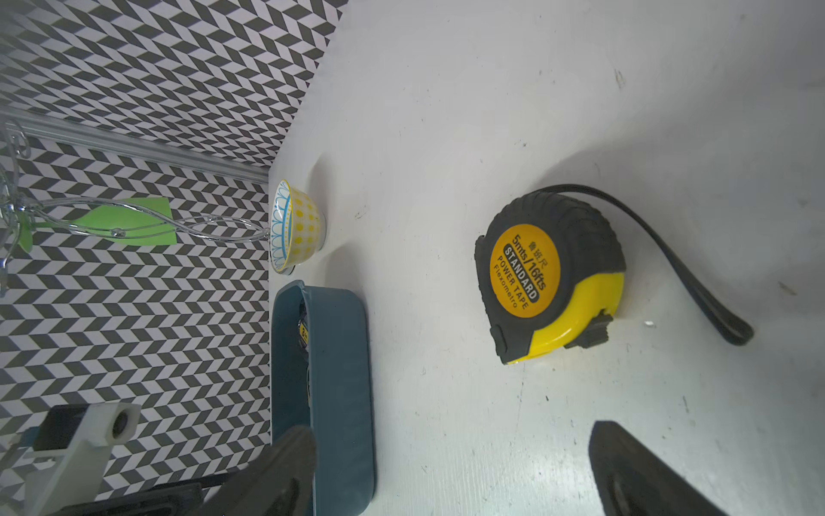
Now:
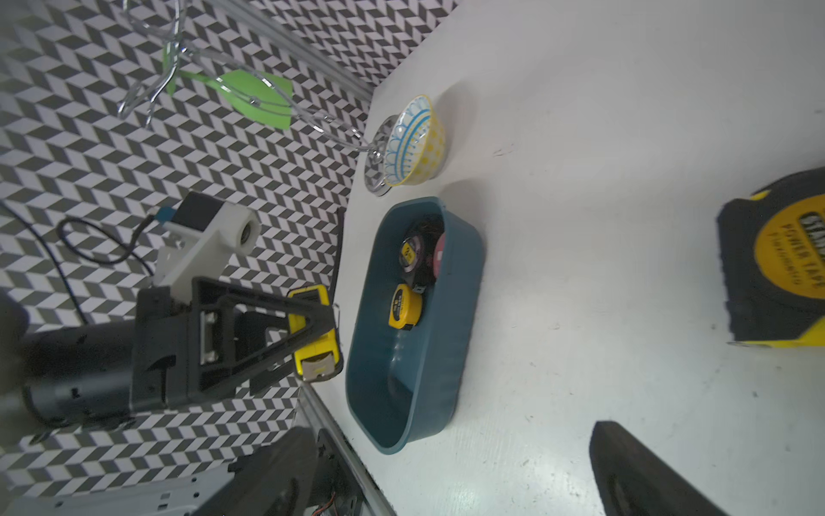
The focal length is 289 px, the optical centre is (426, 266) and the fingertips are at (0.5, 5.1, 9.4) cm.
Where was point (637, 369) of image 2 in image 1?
[478, 397]
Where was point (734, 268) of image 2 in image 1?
[487, 298]
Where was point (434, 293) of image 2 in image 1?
[310, 372]
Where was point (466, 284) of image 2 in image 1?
[351, 350]
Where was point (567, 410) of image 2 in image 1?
[446, 451]
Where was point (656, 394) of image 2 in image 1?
[494, 417]
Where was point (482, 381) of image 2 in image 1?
[389, 442]
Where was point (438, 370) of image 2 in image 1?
[340, 446]
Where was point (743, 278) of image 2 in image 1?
[492, 306]
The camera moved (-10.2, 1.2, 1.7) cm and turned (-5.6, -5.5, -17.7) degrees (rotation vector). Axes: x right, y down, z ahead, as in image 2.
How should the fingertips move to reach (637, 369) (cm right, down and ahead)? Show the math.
Same point in image 1: (478, 397)
Lens distortion: small
Without the rotation = (478, 397) rotated by (5.6, 5.5, 17.7) degrees = (467, 380)
Disparity in x = 467 − 637 = -170 px
Pixels from centre = 467 − 426 = 41 px
Depth = (focal length × move right − pixels from centre × move ahead) ÷ disparity = (289 × (-10.2) − 41 × 1.7) ÷ (-170) = (-2947.8 − 69.7) ÷ (-170) = -3017.5 ÷ (-170) = 17.8 cm
Right of the camera ≈ 13.0 cm
Down from the camera ≈ 5.9 cm
From the fingertips = (right, down, depth) − fingertips = (13.0, 5.9, 17.8) − (0.5, 5.1, 9.4) = (12.5, 0.8, 8.4) cm
Between the fingers? no
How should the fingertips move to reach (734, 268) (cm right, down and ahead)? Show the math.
Same point in image 1: (487, 298)
Lens distortion: small
Without the rotation = (487, 298) rotated by (5.6, 5.5, 17.7) degrees = (507, 292)
Disparity in x = 507 − 734 = -227 px
Pixels from centre = 507 − 426 = 81 px
Depth = (focal length × move right − pixels from centre × move ahead) ÷ disparity = (289 × (-10.2) − 81 × 1.7) ÷ (-227) = (-2947.8 − 137.7) ÷ (-227) = -3085.5 ÷ (-227) = 13.6 cm
Right of the camera = (x − centre x) × depth ÷ focal length = (734 − 426) × 13.6 ÷ 289 = 14.5 cm
Down from the camera = (y − centre y) × depth ÷ focal length = (268 − 266) × 13.6 ÷ 289 = 0.1 cm
From the fingertips = (right, down, depth) − fingertips = (14.5, 0.1, 13.6) − (0.5, 5.1, 9.4) = (14.0, -5.0, 4.2) cm
Between the fingers? no
